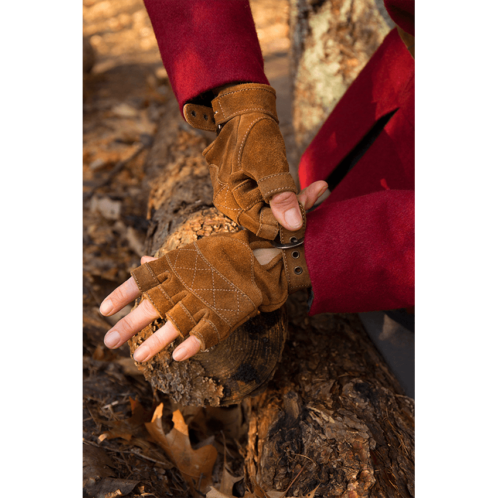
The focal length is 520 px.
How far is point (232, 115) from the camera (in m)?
0.586
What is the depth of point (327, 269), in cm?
54.7
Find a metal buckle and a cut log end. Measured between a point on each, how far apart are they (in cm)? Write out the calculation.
Metal buckle: pixel (289, 245), depth ≈ 56.9 cm
Cut log end: pixel (223, 358), depth ≈ 57.4 cm
Offset in the image plane ≈ 14.6 cm
Depth offset = 57.4 - 56.9 = 0.5 cm
Straight-line distance = √(offset in the image plane² + depth offset²) = √(14.6² + 0.5²) = 14.6 cm
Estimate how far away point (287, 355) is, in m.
0.649
